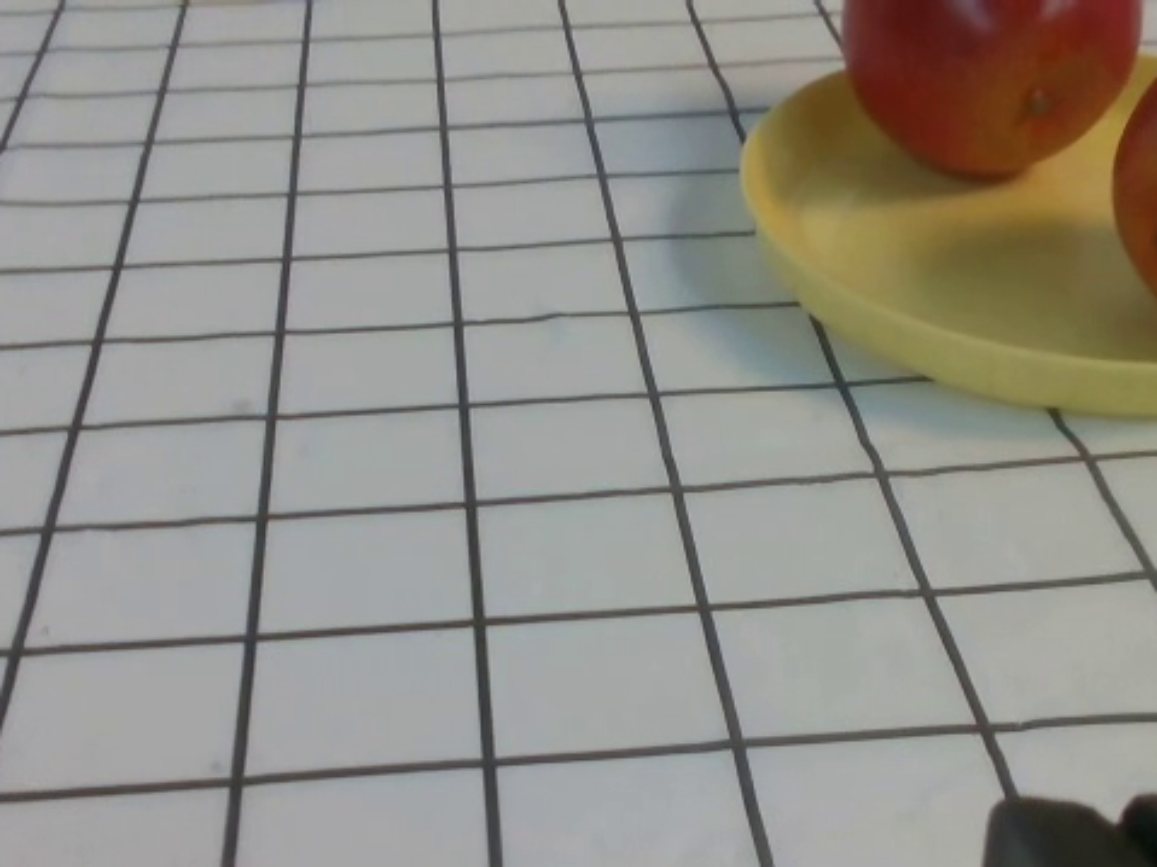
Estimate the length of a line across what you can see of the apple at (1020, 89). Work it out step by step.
True span ~ 7.5 cm
Opposite edges: (853, 89), (1121, 89)
Span in pixels = 1121 - 853 = 268 px
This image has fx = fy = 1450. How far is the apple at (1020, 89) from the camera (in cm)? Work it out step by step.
Depth = focal length * true span / span in pixels = 1450 * 7.5 / 268 = 40.6 cm
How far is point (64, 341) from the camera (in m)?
0.402
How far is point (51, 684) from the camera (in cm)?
30.8
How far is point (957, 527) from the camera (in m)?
0.337
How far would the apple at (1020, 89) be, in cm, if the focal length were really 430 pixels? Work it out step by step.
Depth = focal length * true span / span in pixels = 430 * 7.5 / 268 = 12.0 cm
